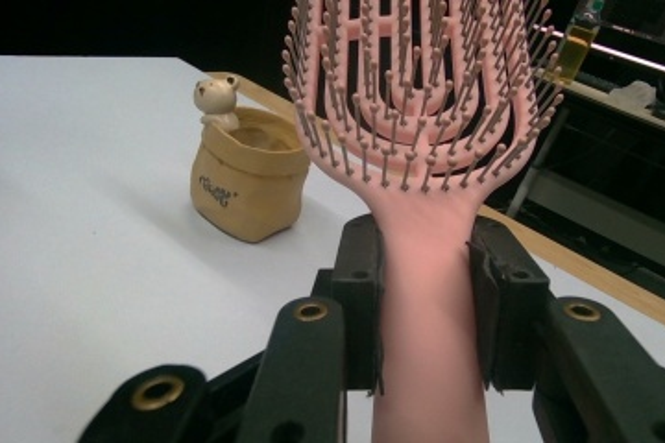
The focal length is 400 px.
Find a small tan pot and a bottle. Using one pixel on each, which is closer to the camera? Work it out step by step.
Small tan pot: pixel (250, 167), depth ≈ 26.2 cm
Bottle: pixel (584, 23), depth ≈ 107.5 cm
Compare the depths: 26.2 < 107.5
Answer: small tan pot
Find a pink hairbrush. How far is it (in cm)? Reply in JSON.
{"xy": [381, 143], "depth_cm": 9.2}
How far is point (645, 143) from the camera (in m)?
1.48
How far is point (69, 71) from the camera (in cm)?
45.1
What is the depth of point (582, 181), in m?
1.60
